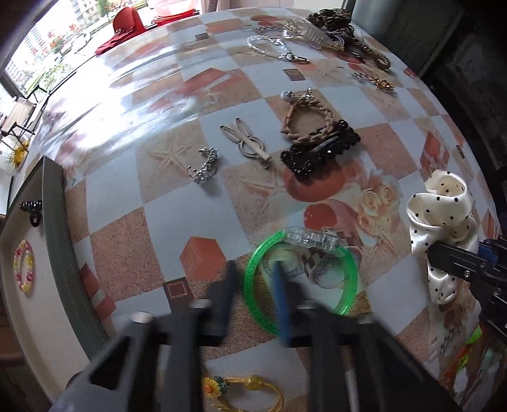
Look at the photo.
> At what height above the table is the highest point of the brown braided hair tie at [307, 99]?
0.017 m
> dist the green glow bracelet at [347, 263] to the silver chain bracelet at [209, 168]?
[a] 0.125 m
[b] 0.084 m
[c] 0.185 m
[a]
